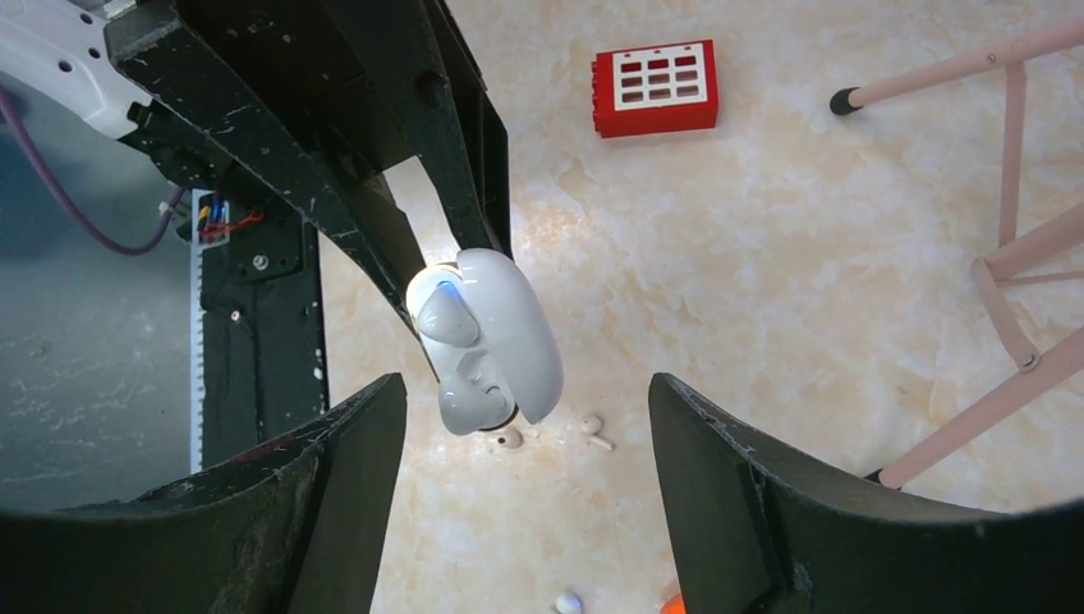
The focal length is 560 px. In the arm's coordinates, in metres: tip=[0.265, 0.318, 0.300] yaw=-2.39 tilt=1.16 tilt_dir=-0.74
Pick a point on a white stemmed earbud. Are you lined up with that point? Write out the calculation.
White stemmed earbud: at (592, 422)
Where the gripper would land if lowered vertically: (529, 388)
Error right in the image ≈ 0.001 m
Error up in the image ≈ 0.013 m (as if seen from straight overhead; perspective puts the point's pixel below the landing spot)
Image right, in the arm's axes = (cos(yaw), sin(yaw)) = (cos(-2.39), sin(-2.39)) = (-0.731, -0.683)
Image up, in the arm's axes = (-sin(yaw), cos(yaw)) = (0.683, -0.731)
Move = error right × image right + error up × image up = 0.001 × (-0.731, -0.683) + 0.013 × (0.683, -0.731) = (0.008, -0.010) m
Goal = tip + move = (0.265, 0.318) + (0.008, -0.010) = (0.273, 0.308) m
Distance to move = √(0.008² + (-0.010)²) = 0.013 m
Lined up (within 0.02 m)? 0.013 < 0.02, so yes
